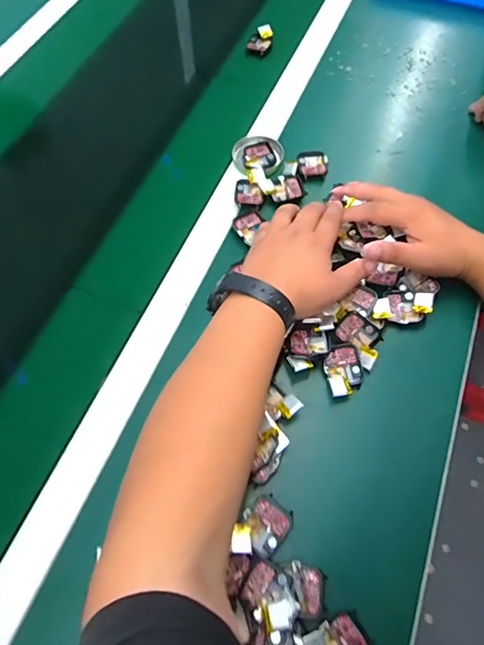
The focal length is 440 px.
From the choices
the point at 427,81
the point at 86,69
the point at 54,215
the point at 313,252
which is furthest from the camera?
the point at 86,69

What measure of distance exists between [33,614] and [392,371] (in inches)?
15.90

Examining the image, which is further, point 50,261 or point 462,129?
point 50,261

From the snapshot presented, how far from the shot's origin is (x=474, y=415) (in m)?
1.14

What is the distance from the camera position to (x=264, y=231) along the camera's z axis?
499 millimetres

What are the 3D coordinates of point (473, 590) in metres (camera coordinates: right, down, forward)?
(0.521, 0.605, 1.001)

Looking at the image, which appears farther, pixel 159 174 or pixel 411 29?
pixel 411 29

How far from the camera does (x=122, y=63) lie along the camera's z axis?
123.6cm

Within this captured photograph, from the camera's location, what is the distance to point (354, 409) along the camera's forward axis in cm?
48.1

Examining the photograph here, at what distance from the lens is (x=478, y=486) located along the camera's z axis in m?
1.11

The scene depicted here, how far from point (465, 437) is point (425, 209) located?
0.90 metres

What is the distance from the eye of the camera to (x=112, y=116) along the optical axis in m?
1.27

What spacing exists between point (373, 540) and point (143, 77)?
1305 millimetres

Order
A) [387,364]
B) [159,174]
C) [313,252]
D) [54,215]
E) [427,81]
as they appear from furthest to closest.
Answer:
[54,215] → [427,81] → [159,174] → [387,364] → [313,252]

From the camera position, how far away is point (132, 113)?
129.4 cm

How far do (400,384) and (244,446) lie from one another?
240 millimetres

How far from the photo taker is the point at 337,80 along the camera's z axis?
67.4 centimetres

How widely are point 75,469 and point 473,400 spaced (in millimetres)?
976

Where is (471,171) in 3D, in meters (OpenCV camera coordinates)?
(0.315, -0.208, 0.611)

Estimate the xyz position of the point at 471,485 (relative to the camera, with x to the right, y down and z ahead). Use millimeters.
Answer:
(572, 406, 1108)

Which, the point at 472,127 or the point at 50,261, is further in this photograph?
the point at 50,261

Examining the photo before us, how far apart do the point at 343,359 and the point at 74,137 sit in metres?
1.11

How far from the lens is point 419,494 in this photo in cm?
47.5
